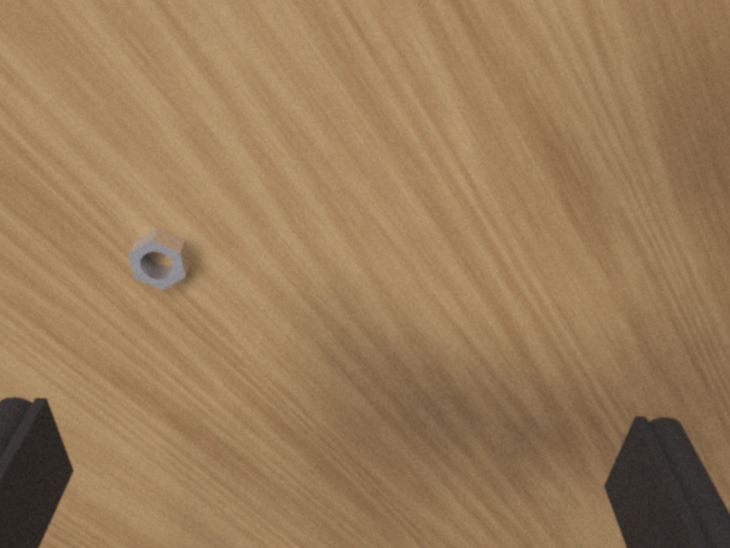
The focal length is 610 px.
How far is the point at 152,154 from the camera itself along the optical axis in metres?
0.143

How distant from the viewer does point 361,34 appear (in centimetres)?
13.0

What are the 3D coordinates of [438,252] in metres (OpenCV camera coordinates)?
(0.019, -0.006, 0.161)

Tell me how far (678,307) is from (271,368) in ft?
0.392

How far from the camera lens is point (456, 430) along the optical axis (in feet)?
0.656

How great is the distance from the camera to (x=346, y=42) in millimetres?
131

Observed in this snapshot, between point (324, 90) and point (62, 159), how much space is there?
2.55 inches

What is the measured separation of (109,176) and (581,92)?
11.3cm

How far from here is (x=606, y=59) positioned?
13.5cm

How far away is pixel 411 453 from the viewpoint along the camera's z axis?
0.206 metres

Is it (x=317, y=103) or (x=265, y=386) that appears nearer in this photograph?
(x=317, y=103)

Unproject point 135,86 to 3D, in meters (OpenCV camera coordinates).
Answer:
(-0.051, -0.042, 0.134)

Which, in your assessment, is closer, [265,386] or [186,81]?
[186,81]

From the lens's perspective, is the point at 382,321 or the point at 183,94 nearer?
the point at 183,94

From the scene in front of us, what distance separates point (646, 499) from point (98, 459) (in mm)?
176

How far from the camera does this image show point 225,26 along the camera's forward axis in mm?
128

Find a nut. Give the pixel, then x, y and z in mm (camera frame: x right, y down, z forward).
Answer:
(154, 269), at (-55, -1, 158)

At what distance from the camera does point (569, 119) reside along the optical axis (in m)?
0.142
